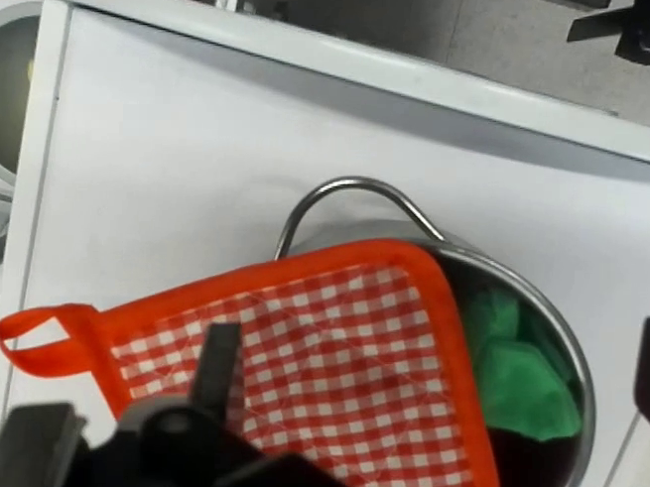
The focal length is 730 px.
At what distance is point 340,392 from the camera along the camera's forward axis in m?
0.22

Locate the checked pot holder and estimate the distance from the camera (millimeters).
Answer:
(328, 349), 220 millimeters

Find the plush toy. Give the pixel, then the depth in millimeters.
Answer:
(526, 389), 219 millimeters

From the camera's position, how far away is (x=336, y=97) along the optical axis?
0.26 meters

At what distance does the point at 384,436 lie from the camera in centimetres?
22.6

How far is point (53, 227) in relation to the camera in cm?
27.2

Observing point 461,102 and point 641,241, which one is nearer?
point 461,102

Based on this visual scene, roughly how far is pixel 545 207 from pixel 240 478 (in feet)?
0.66

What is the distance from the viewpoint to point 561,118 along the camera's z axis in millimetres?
205

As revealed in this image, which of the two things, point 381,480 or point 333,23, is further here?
point 333,23

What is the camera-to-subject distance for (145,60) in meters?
0.26

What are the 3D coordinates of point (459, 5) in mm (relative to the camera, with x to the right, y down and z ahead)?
(181, -320, 995)

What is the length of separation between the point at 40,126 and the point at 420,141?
0.446 ft

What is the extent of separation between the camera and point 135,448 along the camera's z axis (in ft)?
0.36

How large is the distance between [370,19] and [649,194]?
79.2 centimetres

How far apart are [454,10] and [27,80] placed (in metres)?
0.58

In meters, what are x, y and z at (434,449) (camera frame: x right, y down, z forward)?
(0.034, 0.064, 0.225)

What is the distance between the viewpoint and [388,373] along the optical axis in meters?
0.22

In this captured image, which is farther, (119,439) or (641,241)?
(641,241)
